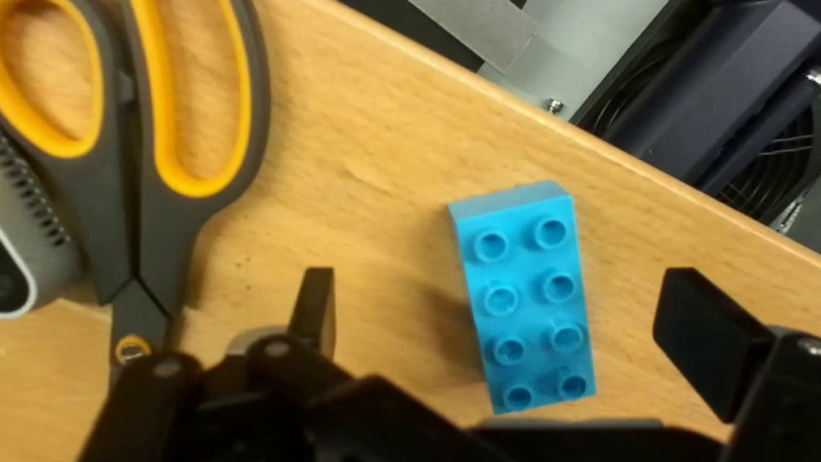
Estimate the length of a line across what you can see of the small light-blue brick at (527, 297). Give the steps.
True size ≈ 3.4 cm
Edge pixels: (470, 309), (582, 286)
Size in the image = √((582 − 470)² + (309 − 286)²) = 114 px
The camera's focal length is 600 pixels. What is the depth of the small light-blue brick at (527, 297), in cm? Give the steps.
Distance = focal length × true size ÷ size in the image = 600 × 3.4 ÷ 114 = 17.9 cm
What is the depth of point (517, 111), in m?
0.182
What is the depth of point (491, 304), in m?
0.184
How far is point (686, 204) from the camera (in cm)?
19.5
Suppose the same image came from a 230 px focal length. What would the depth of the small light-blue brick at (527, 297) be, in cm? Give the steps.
Distance = focal length × true size ÷ size in the image = 230 × 3.4 ÷ 114 = 6.9 cm
